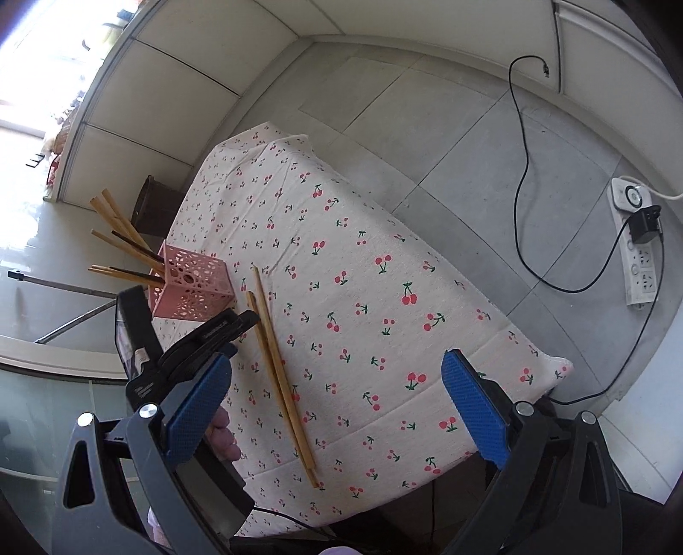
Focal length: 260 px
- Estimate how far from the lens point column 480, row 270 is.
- 401 mm
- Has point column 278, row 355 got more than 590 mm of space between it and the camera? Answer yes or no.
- no
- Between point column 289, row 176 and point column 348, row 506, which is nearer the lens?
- point column 348, row 506
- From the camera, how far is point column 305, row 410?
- 240 mm
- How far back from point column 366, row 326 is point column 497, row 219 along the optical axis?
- 174 mm
